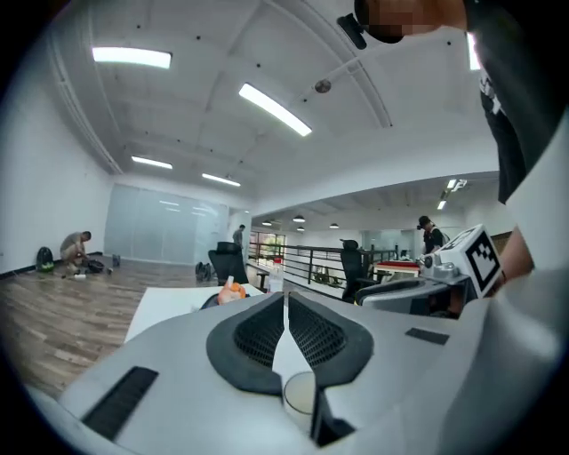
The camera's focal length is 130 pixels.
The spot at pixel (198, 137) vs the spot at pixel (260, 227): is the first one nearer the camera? Yes.
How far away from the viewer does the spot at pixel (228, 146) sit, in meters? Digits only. 3.41
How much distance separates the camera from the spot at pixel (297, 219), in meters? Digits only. 5.09
